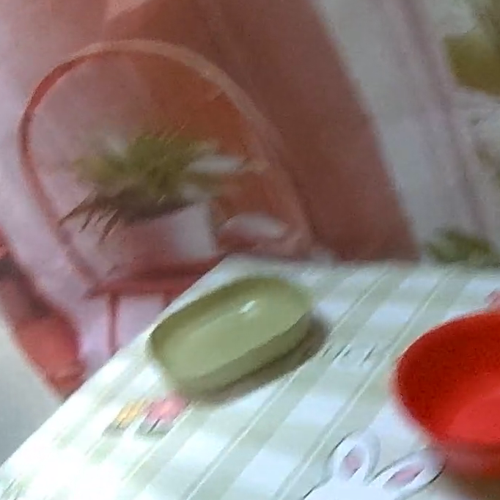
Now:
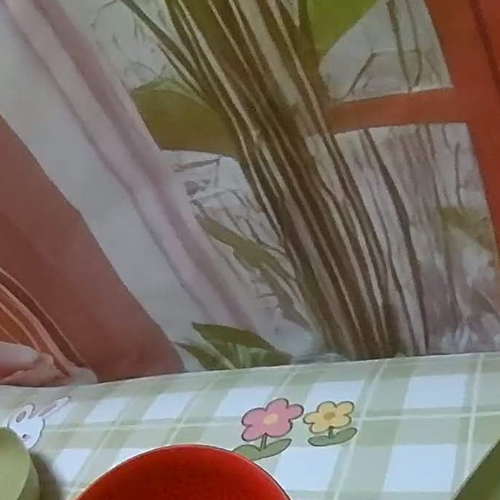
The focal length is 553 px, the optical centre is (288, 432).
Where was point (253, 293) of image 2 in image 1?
[497, 211]
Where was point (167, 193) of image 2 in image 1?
[452, 119]
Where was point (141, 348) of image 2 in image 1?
[386, 239]
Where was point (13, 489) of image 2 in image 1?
[279, 320]
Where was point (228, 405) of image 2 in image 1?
[472, 288]
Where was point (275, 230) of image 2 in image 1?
out of view
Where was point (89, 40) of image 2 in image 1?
out of view
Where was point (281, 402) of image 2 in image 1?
out of view
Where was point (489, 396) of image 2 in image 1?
out of view
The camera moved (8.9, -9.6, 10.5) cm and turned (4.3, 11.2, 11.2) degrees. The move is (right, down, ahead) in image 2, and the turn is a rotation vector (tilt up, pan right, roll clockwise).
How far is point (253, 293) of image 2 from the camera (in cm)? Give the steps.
Match in image 1: (497, 211)
Lens distortion: too large to triangulate
Estimated depth ~ 40.3 cm
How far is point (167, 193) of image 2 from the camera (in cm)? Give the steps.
Match in image 1: (452, 119)
Lens distortion: too large to triangulate
Estimated depth ~ 34.4 cm
